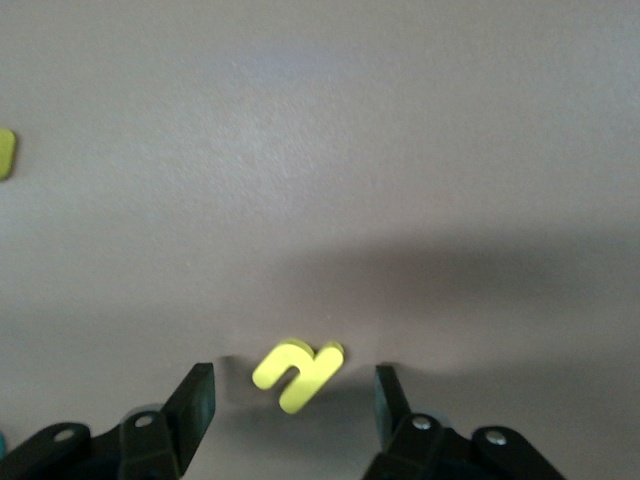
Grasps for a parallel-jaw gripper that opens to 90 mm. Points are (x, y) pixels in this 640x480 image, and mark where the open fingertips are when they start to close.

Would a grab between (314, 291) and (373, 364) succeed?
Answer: No

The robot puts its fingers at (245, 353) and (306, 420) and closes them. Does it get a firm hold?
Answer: Yes

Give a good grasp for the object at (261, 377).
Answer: [[257, 325], [341, 402]]

